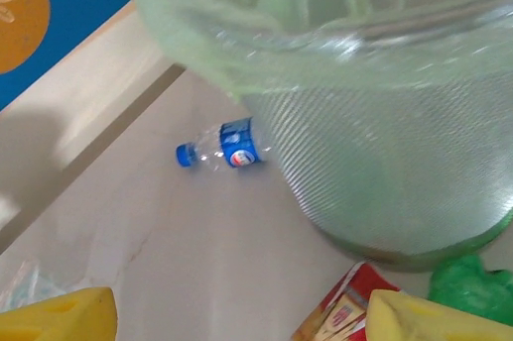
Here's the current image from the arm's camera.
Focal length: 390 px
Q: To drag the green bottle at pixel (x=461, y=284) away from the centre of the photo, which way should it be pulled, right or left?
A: right
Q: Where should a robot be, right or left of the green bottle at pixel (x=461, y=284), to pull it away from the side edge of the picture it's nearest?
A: left
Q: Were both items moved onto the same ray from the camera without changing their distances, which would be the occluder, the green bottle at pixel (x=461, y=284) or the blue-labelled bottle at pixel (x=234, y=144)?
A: the green bottle
